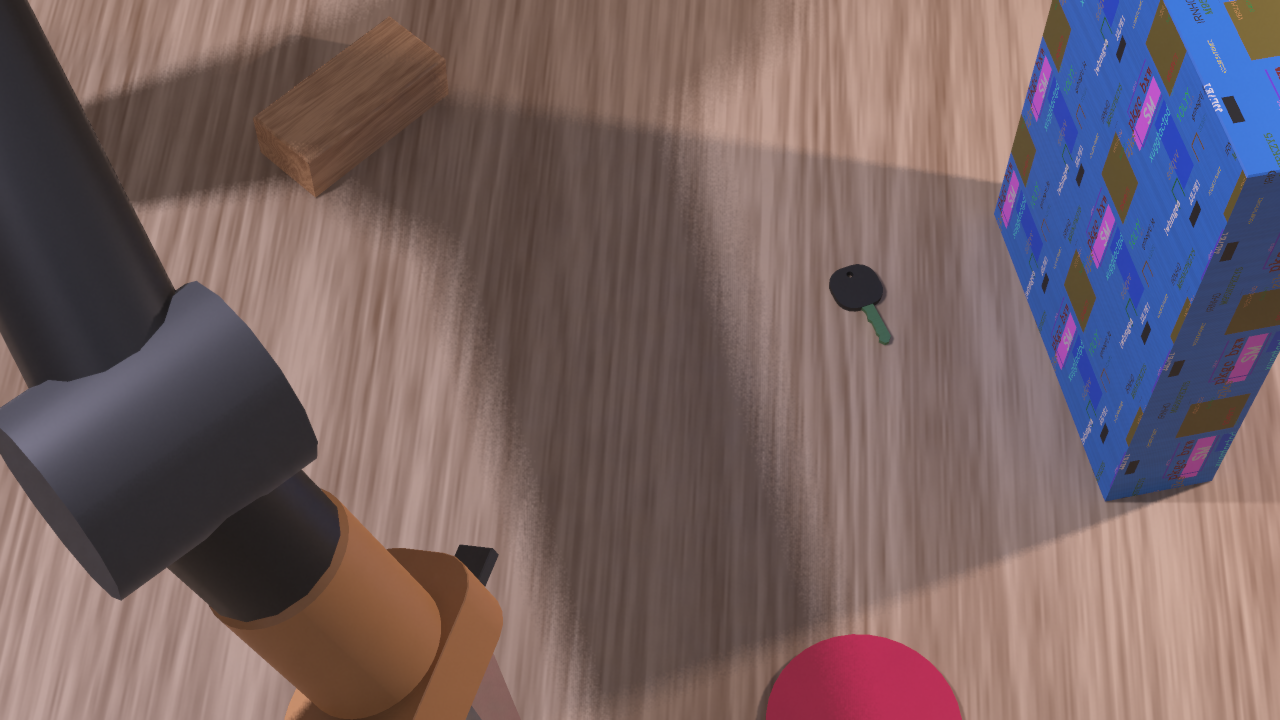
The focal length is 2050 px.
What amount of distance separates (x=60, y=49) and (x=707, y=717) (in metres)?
0.57

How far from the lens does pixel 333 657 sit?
69.9 cm

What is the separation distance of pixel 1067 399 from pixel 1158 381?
0.439 feet

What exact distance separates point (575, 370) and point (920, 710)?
0.865 ft

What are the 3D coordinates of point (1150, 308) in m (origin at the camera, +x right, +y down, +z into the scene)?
(0.241, -0.024, 0.969)

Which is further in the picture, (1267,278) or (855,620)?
(855,620)

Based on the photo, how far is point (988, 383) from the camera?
1118mm

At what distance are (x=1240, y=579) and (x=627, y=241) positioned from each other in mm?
380

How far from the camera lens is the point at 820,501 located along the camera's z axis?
1078 mm

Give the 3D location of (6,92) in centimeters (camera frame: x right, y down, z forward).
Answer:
(-19.3, -8.2, 62.5)

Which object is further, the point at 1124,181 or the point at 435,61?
the point at 435,61

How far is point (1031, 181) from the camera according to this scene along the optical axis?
110.4cm

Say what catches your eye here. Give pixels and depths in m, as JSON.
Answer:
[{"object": "key", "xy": [860, 295], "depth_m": 1.143}]

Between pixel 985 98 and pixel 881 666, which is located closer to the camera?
pixel 881 666

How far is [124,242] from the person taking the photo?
633 millimetres

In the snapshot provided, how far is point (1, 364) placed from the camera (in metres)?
1.11

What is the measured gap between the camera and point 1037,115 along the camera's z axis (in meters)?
1.08

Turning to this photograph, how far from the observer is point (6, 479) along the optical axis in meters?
1.08
